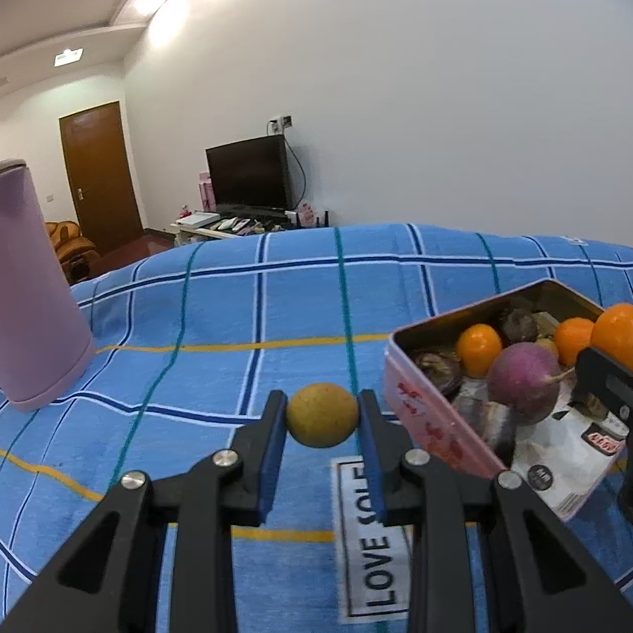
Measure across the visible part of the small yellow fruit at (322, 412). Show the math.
Physical span ≈ 2.4 cm
Edges: (322, 382), (322, 448)
Span in the image = 448 − 382 = 66 px
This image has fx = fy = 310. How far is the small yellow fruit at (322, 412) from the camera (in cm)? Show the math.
Depth = focal length × physical span / span in the image = 310 × 2.4 / 66 = 11.3 cm
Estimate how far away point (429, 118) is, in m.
1.035
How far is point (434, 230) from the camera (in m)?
0.302
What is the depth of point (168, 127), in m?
2.319
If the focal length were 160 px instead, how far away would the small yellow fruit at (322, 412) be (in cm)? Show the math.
Depth = focal length × physical span / span in the image = 160 × 2.4 / 66 = 5.8 cm
